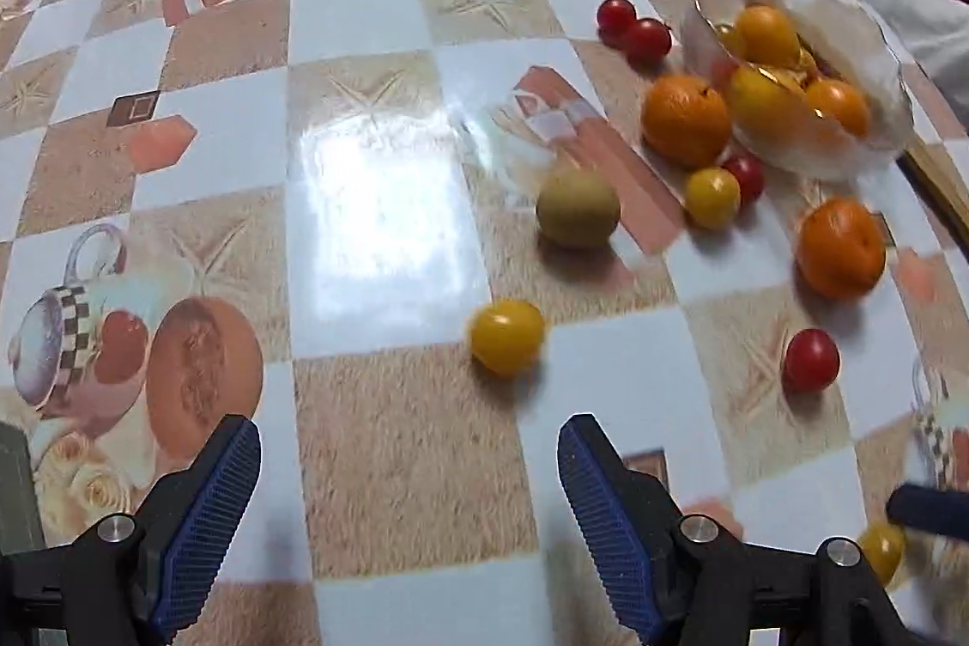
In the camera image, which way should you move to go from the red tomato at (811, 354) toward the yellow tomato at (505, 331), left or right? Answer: left
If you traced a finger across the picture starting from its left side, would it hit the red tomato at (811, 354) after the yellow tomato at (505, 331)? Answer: yes
